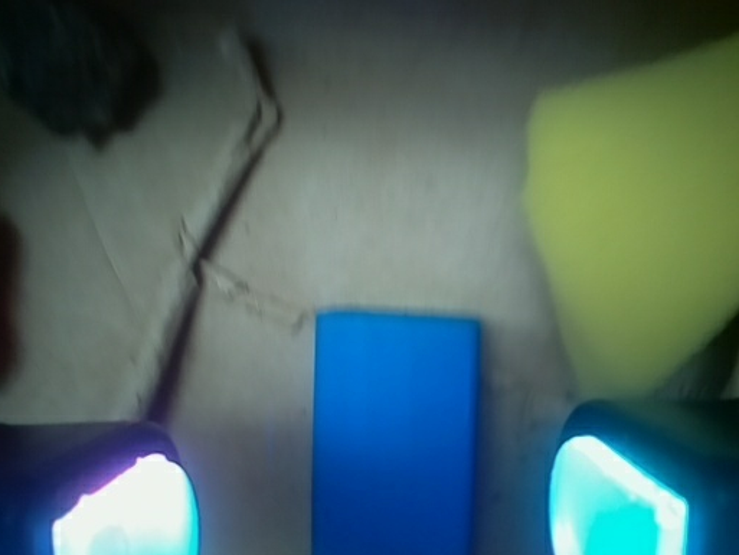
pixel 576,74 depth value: 8.8 centimetres
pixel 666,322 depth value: 8.1 centimetres
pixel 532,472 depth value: 8.5 centimetres
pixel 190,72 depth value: 10.6 centimetres
